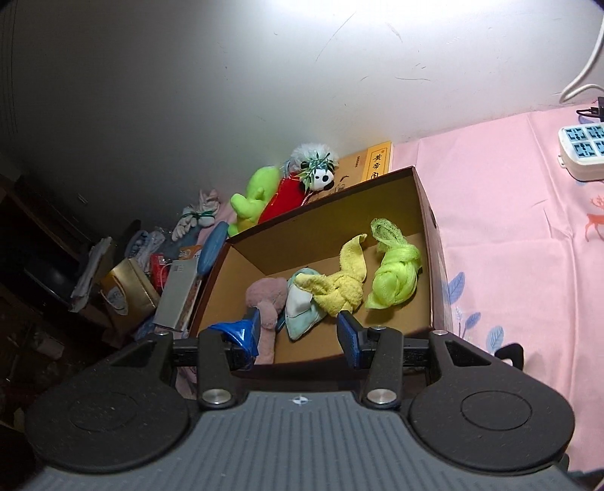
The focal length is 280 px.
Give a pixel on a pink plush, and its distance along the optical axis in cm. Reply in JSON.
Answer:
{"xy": [266, 298], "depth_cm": 40.1}

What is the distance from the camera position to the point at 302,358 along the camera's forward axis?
1.187 ft

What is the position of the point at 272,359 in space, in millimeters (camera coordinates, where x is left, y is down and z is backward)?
(40, 163, -378)

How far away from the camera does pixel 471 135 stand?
16.41 inches

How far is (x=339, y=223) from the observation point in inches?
15.53

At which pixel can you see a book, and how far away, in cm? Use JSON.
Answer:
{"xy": [373, 164], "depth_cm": 52.4}

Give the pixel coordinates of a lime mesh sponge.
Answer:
(394, 278)

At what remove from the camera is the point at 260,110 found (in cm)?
58.1

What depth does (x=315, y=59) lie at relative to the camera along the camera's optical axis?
44.5 cm

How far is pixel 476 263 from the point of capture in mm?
291

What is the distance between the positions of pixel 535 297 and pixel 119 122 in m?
1.094

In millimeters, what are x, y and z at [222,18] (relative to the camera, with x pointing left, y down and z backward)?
(155, -451, -408)

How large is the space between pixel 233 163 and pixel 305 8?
0.467 m

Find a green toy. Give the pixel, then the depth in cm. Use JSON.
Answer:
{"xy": [250, 198], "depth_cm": 64.1}

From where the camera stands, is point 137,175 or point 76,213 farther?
point 76,213

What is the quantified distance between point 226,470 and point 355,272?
1.163 ft

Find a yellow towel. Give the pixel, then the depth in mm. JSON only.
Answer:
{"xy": [343, 283], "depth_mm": 352}

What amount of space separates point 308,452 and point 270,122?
2.127ft

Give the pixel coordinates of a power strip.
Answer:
(581, 149)

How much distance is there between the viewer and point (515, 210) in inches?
11.41

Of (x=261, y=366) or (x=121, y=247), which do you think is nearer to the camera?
(x=261, y=366)

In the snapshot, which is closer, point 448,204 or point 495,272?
point 495,272

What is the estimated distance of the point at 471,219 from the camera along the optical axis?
332 mm
